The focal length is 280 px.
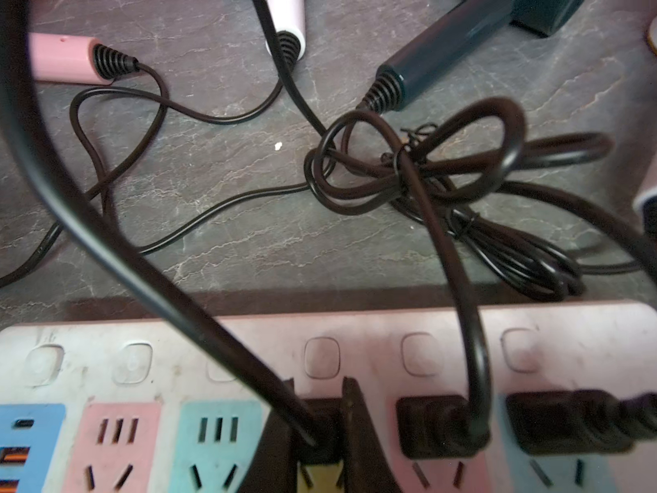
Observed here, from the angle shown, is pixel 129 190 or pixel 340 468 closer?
pixel 340 468

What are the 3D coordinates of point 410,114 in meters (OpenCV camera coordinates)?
(0.062, -0.094, 0.210)

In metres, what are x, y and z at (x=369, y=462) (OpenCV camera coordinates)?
(0.009, 0.044, 0.062)

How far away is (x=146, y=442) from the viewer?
0.352 feet

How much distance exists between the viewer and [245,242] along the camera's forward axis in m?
0.17

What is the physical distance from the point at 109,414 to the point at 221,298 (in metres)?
0.07

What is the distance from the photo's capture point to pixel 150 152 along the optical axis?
20.6 centimetres

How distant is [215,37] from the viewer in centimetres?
25.9

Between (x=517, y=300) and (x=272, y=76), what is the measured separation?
0.24 metres

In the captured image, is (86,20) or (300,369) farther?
(86,20)

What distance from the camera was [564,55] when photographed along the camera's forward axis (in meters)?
0.23

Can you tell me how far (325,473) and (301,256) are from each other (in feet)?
0.38

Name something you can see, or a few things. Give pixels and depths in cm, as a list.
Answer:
- black plug (320,430): 7.1 cm

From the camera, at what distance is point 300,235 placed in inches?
6.86

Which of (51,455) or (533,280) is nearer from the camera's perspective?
(51,455)

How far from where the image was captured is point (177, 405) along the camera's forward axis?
0.366 ft

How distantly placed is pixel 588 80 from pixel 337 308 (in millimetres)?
254

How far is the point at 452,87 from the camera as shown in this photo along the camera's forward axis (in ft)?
0.72
